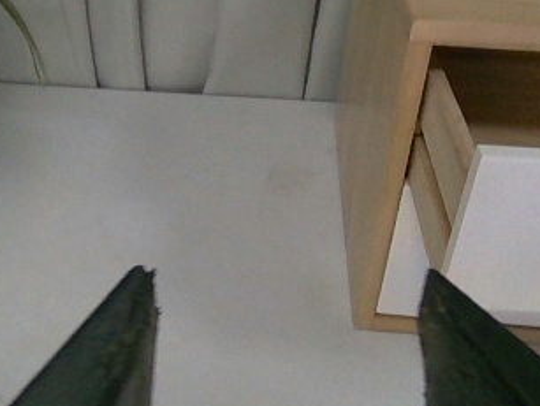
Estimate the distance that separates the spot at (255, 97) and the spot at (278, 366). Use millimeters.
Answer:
335 mm.
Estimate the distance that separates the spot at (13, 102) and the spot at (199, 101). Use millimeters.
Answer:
184 mm.
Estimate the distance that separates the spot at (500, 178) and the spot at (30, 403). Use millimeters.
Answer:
237 mm.
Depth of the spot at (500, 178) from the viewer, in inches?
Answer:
10.9 in.
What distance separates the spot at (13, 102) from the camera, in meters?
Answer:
0.670 m.
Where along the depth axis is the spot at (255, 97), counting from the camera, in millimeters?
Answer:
700 mm.
